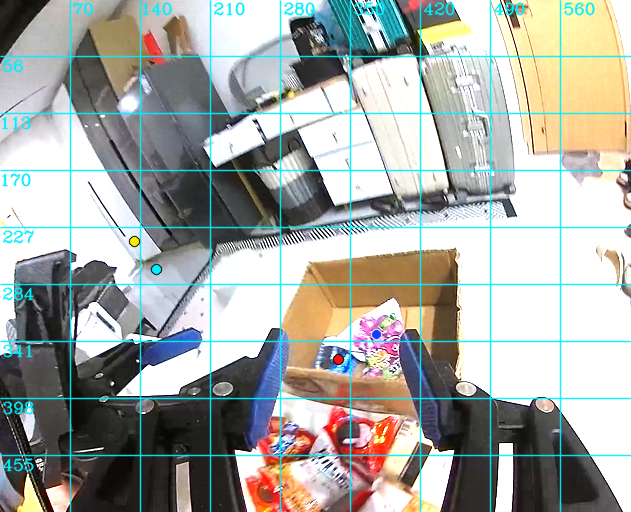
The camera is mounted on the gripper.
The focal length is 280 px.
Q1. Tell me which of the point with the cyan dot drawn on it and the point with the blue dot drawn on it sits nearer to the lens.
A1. Going with the point with the blue dot drawn on it.

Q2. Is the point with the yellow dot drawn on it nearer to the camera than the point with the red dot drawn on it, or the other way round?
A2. The point with the red dot drawn on it is closer to the camera.

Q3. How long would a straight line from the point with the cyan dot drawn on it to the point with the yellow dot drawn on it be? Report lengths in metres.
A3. approx 0.65 m

